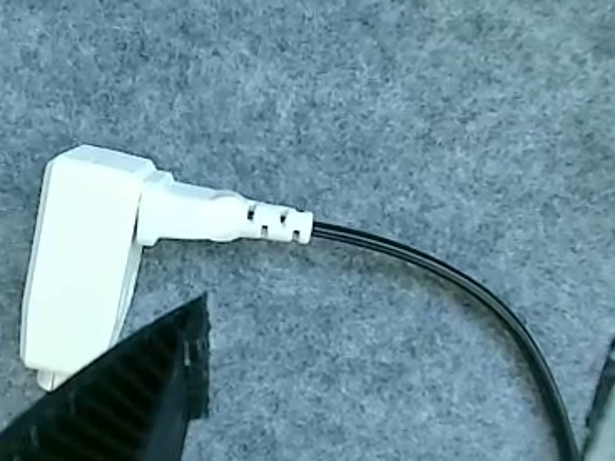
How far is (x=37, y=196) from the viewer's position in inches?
7.09

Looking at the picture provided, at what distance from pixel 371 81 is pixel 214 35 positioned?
0.123 ft

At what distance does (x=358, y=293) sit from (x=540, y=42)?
69 millimetres

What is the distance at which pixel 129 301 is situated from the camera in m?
0.179

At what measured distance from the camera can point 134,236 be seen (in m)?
0.159

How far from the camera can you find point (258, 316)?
0.183 metres

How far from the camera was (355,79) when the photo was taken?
6.78 inches

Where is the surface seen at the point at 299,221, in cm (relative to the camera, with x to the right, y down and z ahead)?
(-0.2, -0.2, 16.6)

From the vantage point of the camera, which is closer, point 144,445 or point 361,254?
point 144,445

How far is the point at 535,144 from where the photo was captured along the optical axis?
0.568 ft

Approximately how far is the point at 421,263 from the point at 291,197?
3.3 cm

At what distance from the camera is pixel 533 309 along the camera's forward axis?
0.589 feet

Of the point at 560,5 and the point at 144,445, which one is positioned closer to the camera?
the point at 144,445

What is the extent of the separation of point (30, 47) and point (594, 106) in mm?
129

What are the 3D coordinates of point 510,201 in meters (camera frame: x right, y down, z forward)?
(0.046, -0.007, 0.175)

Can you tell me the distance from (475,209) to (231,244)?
5.7 centimetres

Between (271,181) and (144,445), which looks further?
(271,181)

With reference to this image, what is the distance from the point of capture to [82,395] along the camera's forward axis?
0.338 feet

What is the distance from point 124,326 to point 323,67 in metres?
0.079

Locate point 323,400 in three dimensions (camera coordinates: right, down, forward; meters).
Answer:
(0.004, 0.041, 0.186)

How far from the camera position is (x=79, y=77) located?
17.5cm
